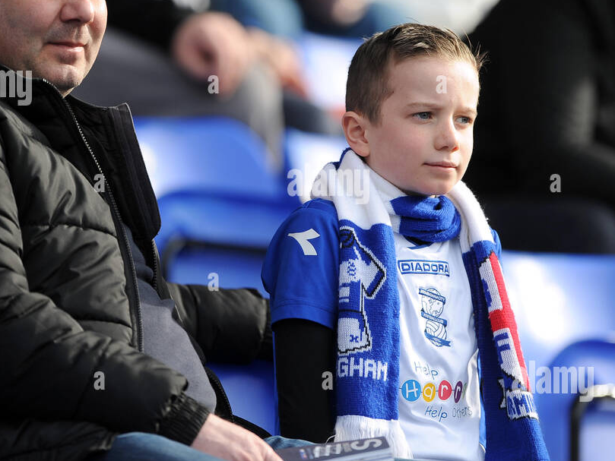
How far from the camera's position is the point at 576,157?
566cm

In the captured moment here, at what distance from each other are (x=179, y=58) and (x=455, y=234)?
3.04m

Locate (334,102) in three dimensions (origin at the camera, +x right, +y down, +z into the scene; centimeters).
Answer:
(10, -46, 915)

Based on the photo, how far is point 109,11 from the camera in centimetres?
681

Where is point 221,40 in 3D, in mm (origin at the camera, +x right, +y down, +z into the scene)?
(-231, -511, 6789)

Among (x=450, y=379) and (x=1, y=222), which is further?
(x=450, y=379)

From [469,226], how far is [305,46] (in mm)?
5618

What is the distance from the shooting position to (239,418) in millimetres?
3684

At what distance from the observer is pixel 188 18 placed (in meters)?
6.77

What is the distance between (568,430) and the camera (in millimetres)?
4662

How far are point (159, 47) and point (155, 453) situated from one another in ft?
13.2

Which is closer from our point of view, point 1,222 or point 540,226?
point 1,222

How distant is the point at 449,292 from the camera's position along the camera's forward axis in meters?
3.68

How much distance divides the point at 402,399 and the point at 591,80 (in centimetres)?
247

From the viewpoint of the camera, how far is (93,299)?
309 cm

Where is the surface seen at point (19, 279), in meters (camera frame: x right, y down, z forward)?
(-0.33, 0.06, 2.91)

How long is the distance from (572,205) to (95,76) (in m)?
1.41

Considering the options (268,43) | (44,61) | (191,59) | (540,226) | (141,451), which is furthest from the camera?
(268,43)

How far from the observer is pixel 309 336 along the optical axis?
11.6 ft

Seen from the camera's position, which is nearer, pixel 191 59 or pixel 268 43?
pixel 191 59

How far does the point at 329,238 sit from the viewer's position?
3.65 metres

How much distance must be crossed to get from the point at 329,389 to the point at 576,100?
237 centimetres

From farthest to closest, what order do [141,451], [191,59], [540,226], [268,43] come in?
[268,43] > [191,59] > [540,226] > [141,451]
